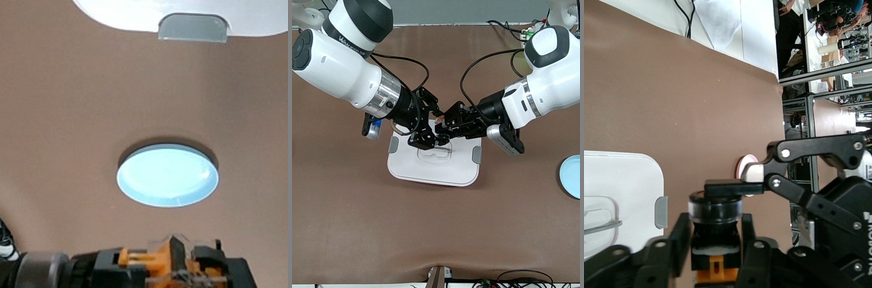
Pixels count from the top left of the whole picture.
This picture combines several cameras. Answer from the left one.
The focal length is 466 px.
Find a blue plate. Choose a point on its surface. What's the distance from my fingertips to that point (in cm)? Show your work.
Where the fingertips would meet: at (120, 276), depth: about 16.4 cm
Blue plate: at (168, 174), depth: about 85.7 cm
Forward = object depth - fingertip depth = 85.7 - 16.4 = 69.3 cm
Right of the fingertips: about 4.2 cm
Down from the fingertips: about 6.4 cm
Straight-line distance = sqrt(forward^2 + right^2 + down^2) = sqrt(69.3^2 + 4.2^2 + 6.4^2) = 69.7 cm
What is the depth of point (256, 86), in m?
0.698
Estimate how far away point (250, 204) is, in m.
0.938
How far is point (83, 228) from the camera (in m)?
1.032
